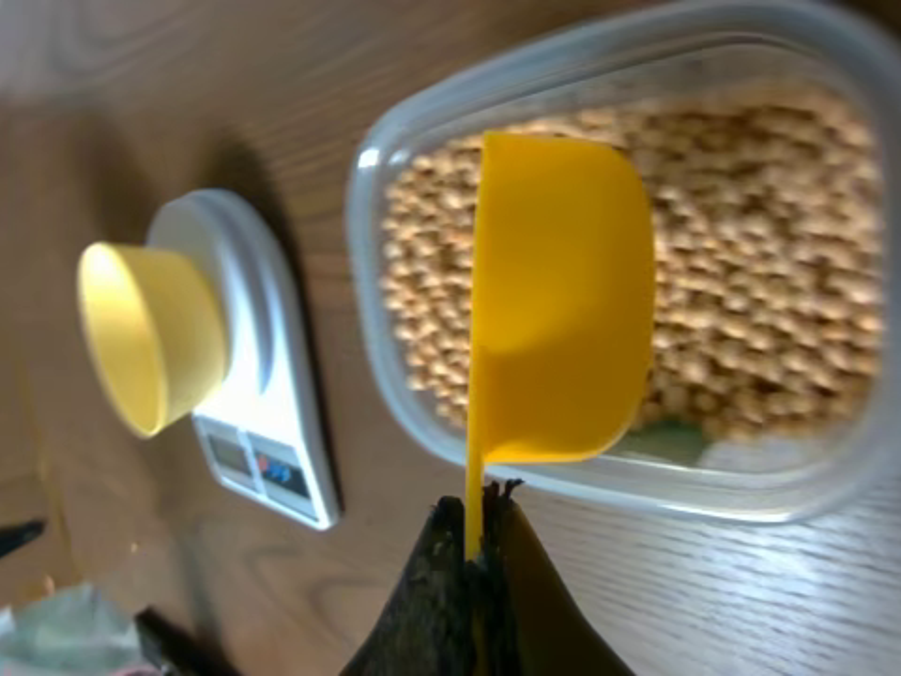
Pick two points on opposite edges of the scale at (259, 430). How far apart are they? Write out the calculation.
Real size: about 22.2 cm
Edge pixels: (201, 190), (285, 515)
Size in pixels = sqrt((285 - 201)^2 + (515 - 190)^2) = 336 px
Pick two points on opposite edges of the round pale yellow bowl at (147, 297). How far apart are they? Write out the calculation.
Real size: about 10.2 cm
Edge pixels: (127, 246), (183, 416)
Size in pixels = sqrt((183 - 127)^2 + (416 - 246)^2) = 179 px
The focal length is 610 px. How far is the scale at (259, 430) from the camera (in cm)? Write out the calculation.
Distance = focal length * real size / size in pixels = 610 * 22.2 / 336 = 40.3 cm
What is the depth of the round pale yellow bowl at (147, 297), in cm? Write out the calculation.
Distance = focal length * real size / size in pixels = 610 * 10.2 / 179 = 34.8 cm
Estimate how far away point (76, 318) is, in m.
0.699
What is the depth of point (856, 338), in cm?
14.0
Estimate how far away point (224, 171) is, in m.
0.399
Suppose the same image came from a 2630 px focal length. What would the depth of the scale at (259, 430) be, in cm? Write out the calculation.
Distance = focal length * real size / size in pixels = 2630 * 22.2 / 336 = 173.8 cm
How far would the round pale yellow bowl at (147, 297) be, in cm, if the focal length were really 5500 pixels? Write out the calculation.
Distance = focal length * real size / size in pixels = 5500 * 10.2 / 179 = 313.4 cm
